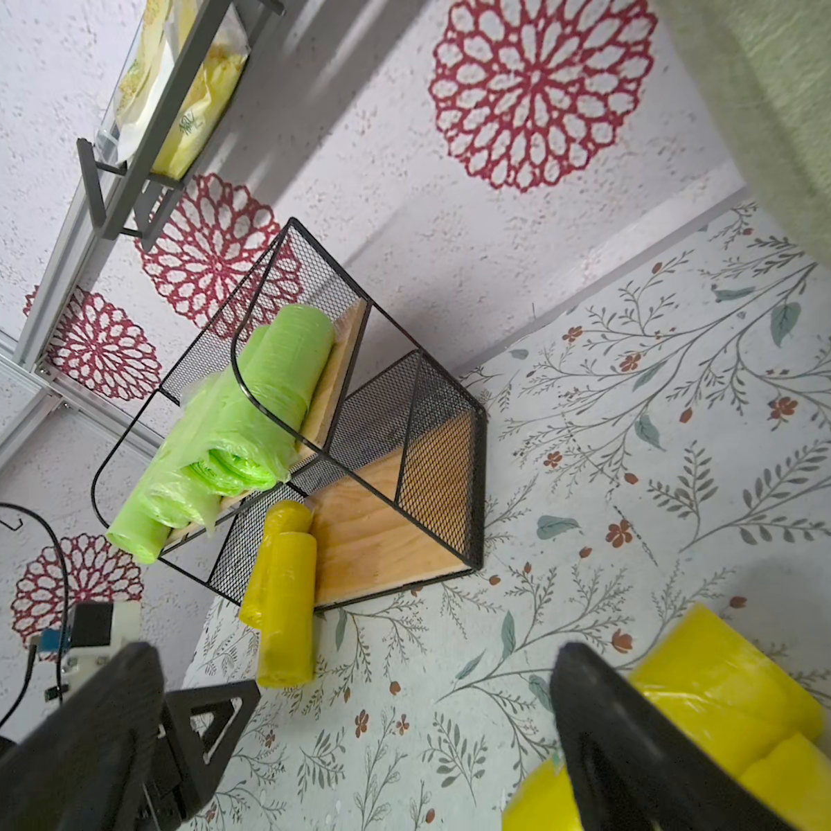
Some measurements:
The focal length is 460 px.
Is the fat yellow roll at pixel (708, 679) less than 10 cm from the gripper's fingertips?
No
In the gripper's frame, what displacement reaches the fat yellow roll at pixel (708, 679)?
Right by 13.9 cm, down by 8.4 cm and forward by 5.8 cm
